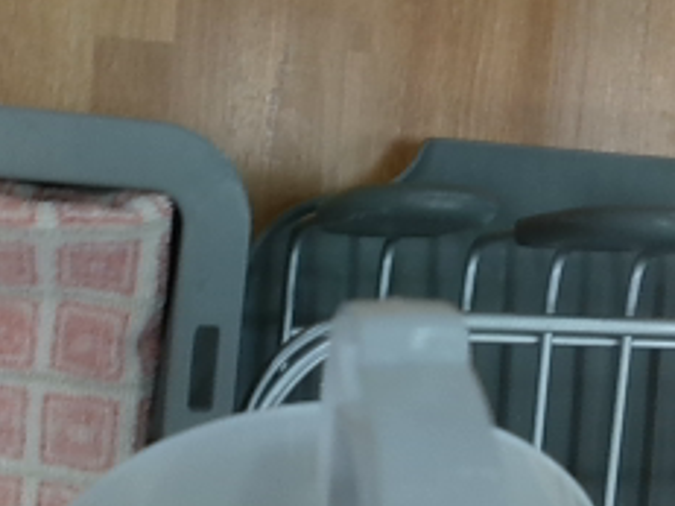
The camera's distance to the spot at pixel <124, 267> comes out to 21.2 centimetres.
A straight line from the spot at pixel <147, 27> to the spot at pixel <407, 39> would be 9.7 centimetres long.
Relative to the camera, the spot at pixel <571, 203> sits at a depth of 33.9 centimetres.
Of the spot at pixel <1, 247> and the spot at pixel <407, 39>, the one nearer the lens is the spot at pixel <1, 247>.
